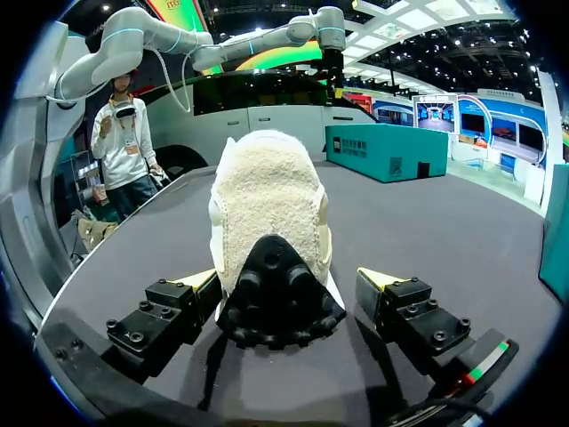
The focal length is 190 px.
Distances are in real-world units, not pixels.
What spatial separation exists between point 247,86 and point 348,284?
2.74 metres

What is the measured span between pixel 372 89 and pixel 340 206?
7.08m

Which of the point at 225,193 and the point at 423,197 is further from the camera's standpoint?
the point at 423,197

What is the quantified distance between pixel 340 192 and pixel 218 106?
2.49m

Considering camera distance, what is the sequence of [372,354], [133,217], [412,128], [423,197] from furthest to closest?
[412,128] > [133,217] > [423,197] > [372,354]

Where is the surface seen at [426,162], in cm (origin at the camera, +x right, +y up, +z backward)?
(38.1, 11.7, -41.1)

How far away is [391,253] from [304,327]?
130 millimetres

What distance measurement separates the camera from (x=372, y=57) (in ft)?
14.62

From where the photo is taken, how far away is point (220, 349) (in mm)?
94

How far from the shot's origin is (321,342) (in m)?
0.10

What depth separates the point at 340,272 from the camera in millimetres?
162

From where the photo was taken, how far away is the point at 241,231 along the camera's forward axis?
0.08m

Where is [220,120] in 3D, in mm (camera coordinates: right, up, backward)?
(-886, 1088, -2162)

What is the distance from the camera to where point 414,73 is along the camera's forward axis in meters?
4.39

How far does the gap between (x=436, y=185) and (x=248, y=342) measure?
0.50 meters

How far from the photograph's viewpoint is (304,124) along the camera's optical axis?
2460 mm

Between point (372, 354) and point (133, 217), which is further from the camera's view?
point (133, 217)

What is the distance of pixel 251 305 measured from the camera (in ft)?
0.25

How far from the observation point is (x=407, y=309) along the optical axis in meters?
0.06

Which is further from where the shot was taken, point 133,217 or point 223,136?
point 223,136

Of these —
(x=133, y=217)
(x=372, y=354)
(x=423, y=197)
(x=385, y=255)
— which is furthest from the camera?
(x=133, y=217)

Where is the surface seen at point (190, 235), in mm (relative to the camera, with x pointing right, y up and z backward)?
(-144, -45, -249)

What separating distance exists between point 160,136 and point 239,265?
274.7cm
